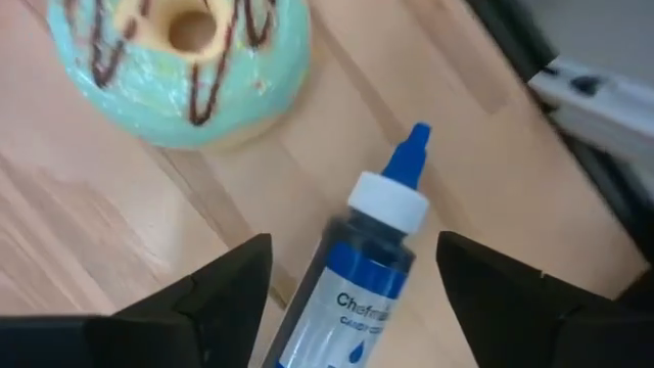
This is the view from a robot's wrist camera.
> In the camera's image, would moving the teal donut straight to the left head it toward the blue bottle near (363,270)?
no
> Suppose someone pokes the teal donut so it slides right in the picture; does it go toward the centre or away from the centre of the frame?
toward the centre
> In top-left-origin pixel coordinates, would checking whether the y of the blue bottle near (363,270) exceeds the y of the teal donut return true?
yes
